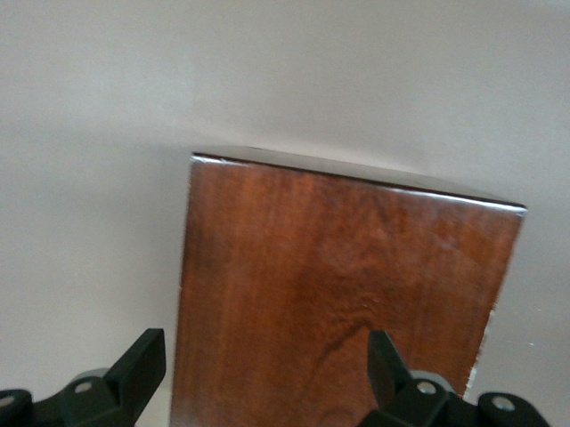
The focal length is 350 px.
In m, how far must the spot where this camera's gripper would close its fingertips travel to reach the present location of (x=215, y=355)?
0.158

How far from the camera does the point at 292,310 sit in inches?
11.30

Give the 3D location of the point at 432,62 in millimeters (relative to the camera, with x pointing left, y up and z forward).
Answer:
(-183, 196, 433)

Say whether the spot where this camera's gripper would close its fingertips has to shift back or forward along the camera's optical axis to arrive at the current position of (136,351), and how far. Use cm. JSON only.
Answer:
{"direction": "back", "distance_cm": 3.8}

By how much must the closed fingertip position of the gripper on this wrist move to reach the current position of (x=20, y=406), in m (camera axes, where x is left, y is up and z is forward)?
(0.063, 0.010, -0.070)

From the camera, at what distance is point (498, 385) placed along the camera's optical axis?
525 millimetres

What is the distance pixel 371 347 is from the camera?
0.469 feet

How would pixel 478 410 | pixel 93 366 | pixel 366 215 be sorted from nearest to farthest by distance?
pixel 478 410 < pixel 366 215 < pixel 93 366

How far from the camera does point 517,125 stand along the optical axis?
44.2 centimetres

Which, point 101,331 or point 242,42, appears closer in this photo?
point 242,42

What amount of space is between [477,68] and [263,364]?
0.431 metres

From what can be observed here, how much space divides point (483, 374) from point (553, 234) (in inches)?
9.15

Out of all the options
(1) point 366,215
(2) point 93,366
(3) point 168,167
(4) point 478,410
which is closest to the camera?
(4) point 478,410

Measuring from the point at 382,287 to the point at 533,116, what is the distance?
0.343 meters

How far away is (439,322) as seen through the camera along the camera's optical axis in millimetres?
283

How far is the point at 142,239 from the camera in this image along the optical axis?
0.508m

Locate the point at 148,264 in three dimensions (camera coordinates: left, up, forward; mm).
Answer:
(209, -71, 516)

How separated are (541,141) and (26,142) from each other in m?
0.703

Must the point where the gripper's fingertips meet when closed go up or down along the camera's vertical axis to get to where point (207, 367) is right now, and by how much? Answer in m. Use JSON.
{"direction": "down", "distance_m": 0.071}

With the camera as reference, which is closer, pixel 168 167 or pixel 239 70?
pixel 239 70

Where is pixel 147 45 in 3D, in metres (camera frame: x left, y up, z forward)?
(0.184, 0.225, 0.449)

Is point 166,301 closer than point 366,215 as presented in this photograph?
No

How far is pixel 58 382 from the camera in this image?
0.572m

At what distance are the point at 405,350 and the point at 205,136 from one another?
0.356 m

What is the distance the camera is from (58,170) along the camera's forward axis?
49.3 centimetres

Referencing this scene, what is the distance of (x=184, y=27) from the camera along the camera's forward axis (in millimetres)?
441

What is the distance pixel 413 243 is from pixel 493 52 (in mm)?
317
